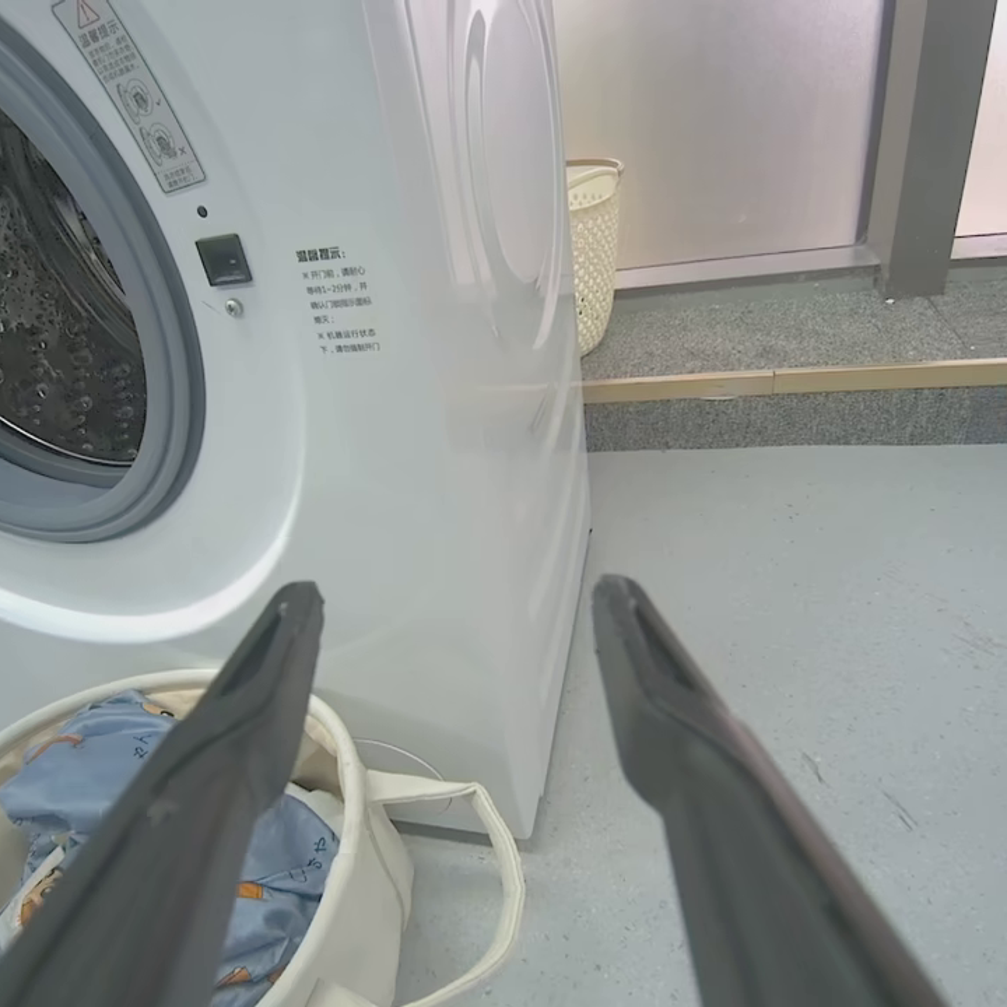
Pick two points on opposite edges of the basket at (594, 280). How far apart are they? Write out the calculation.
Physical size ≈ 25.6 cm
Endpoints: (594, 160), (594, 347)
Apparent size = 347 − 160 = 187 px
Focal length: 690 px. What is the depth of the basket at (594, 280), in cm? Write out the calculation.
Depth = focal length × physical size / apparent size = 690 × 25.6 / 187 = 94.5 cm
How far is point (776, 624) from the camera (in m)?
0.70
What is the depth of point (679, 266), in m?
1.21
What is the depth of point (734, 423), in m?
0.96
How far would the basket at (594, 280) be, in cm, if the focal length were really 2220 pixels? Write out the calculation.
Depth = focal length × physical size / apparent size = 2220 × 25.6 / 187 = 303.9 cm
